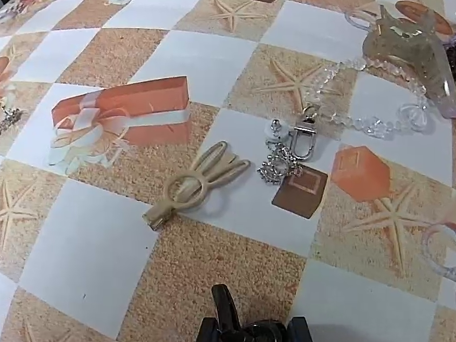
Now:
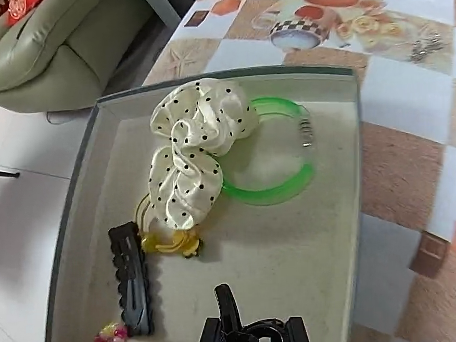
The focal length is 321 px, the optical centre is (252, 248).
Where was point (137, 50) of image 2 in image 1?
hidden
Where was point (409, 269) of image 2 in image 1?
out of view
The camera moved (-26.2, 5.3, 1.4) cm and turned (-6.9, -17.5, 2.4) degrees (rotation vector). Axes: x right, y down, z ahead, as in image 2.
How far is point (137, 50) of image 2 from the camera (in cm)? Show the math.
Same point in image 1: hidden, so can't triangulate
Depth ≈ 109.1 cm
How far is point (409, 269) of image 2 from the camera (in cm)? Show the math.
Same point in image 1: out of view, so can't triangulate
Depth ≈ 17.4 cm
